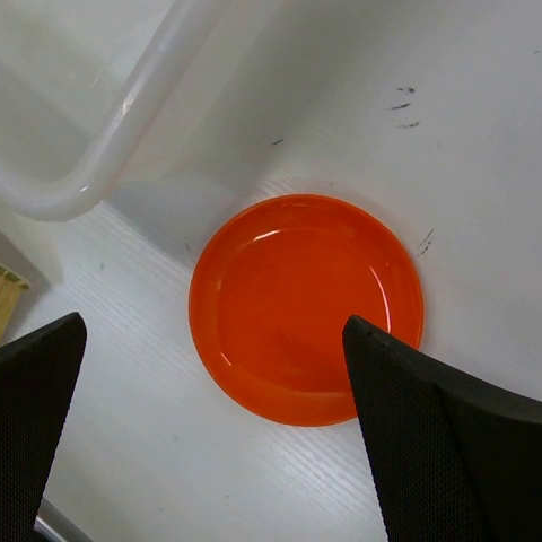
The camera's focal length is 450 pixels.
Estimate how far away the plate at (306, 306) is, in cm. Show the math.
Actual size ≈ 15.2 cm
Edges: (224, 392), (379, 221)
Size in the image = √((379 - 224)² + (392 - 221)²) = 231 px
Distance = focal length · actual size / size in the image = 450 · 15.2 / 231 = 29.6 cm
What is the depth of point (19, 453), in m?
0.104
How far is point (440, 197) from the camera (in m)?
0.276
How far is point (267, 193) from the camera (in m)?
0.305
